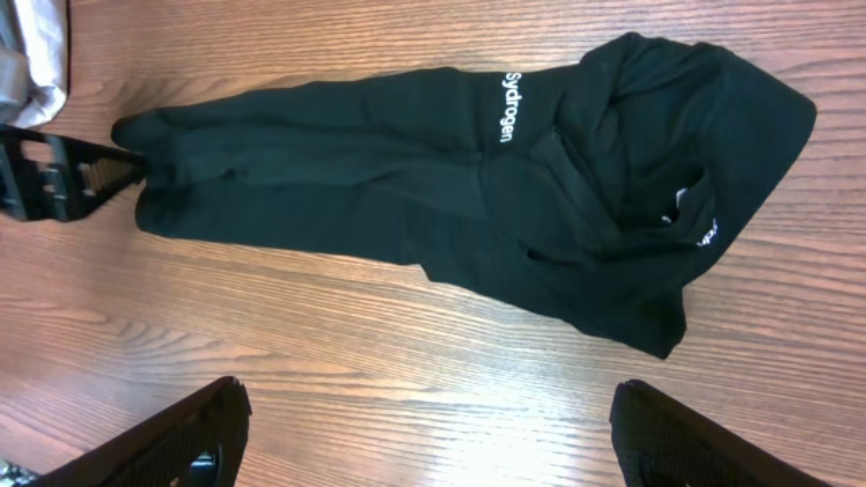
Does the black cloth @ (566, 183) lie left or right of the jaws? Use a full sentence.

With the gripper as reference, the black cloth @ (566, 183) sits to the right.

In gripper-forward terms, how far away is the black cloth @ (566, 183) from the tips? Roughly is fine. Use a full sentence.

To be level with the black cloth @ (566, 183), the gripper must still advance 19 centimeters.

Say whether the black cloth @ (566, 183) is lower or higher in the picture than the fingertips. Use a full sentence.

The black cloth @ (566, 183) is higher in the picture.

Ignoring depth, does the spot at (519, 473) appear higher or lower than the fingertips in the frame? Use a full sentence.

In the frame, the spot at (519, 473) appears lower than the fingertips.

